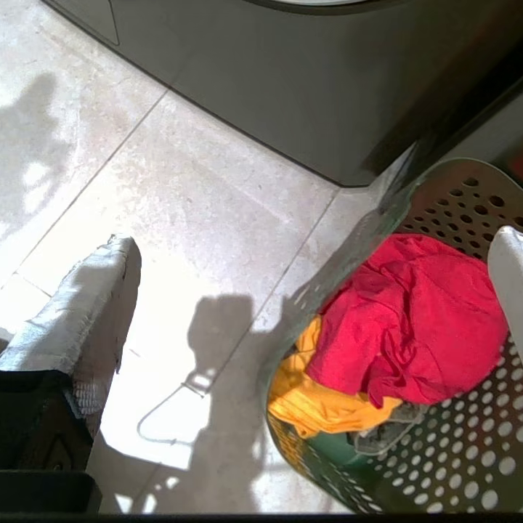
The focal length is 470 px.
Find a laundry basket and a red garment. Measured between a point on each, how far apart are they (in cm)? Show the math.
Laundry basket: pixel (470, 463), depth ≈ 53.5 cm
Red garment: pixel (415, 325), depth ≈ 61.0 cm
Difference across the image ≈ 15.3 cm
Depth difference = 61.0 - 53.5 = 7.5 cm
Distance = √(difference across the image² + depth difference²) = √(15.3² + 7.5²) = 17.0 cm
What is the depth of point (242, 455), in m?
0.686
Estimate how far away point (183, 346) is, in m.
0.702
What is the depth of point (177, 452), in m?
0.670
